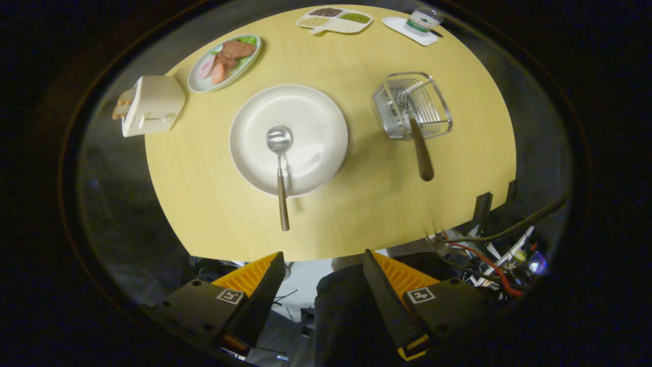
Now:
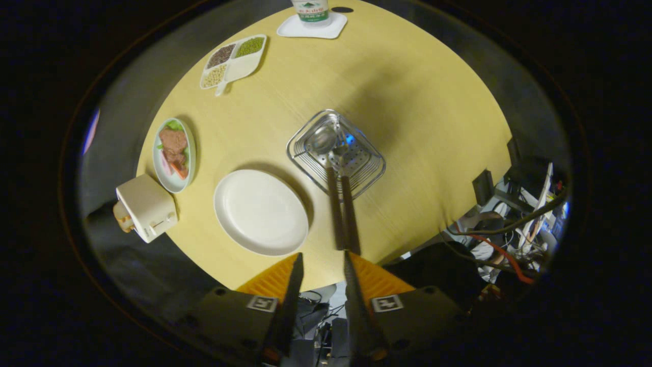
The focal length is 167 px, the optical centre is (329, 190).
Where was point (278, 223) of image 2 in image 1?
[298, 158]
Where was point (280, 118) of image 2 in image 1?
[358, 70]
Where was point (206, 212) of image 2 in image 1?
[211, 126]
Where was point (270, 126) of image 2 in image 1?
[345, 71]
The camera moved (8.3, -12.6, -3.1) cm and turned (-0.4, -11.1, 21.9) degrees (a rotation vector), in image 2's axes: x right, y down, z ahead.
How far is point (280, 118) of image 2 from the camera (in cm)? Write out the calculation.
Match in image 1: (358, 70)
Lens distortion: too large to triangulate
Depth ≈ 25.7 cm
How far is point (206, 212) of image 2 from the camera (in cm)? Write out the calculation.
Match in image 1: (211, 126)
Lens distortion: too large to triangulate
Depth ≈ 33.7 cm
